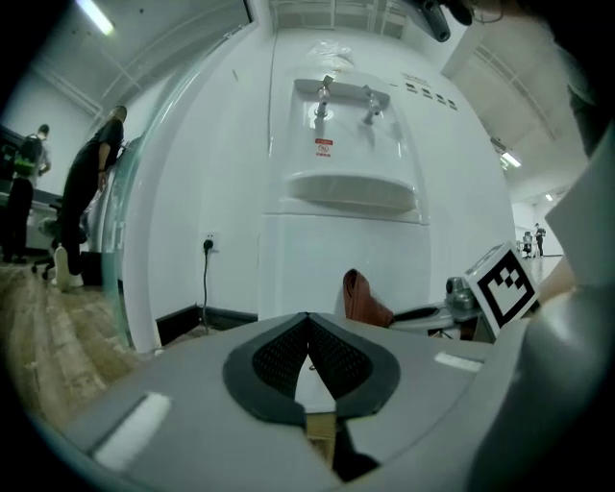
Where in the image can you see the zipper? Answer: I'd need a view that shows the zipper, and this one doesn't.
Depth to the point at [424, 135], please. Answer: I'd estimate 52.5 centimeters.
